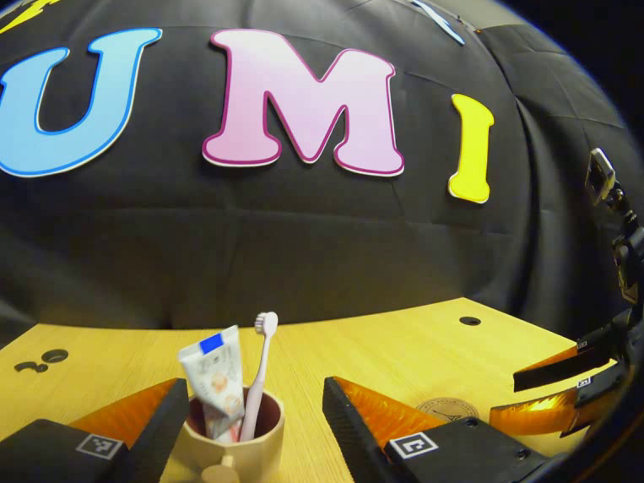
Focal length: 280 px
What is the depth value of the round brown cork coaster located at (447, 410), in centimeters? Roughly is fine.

25 cm

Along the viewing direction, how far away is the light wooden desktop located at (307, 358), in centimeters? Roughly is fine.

38 cm

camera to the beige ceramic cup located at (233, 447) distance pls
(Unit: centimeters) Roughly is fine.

12 cm

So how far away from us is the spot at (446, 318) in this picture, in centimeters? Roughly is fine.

56 cm

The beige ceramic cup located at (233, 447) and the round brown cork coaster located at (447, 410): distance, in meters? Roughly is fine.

0.27 m

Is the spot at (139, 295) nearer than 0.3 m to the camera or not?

no

